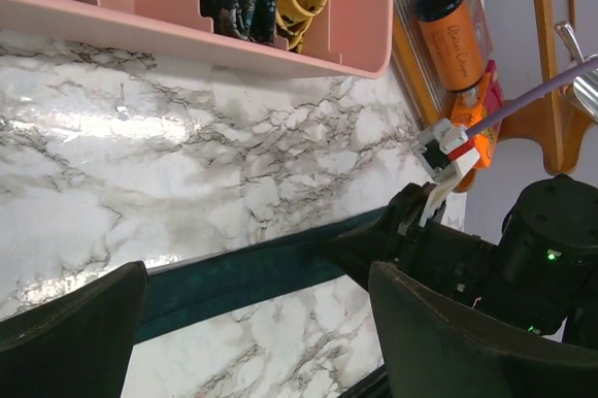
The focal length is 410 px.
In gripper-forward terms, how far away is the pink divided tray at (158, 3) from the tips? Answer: Approximately 164 millimeters
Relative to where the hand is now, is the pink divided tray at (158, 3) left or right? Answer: Left
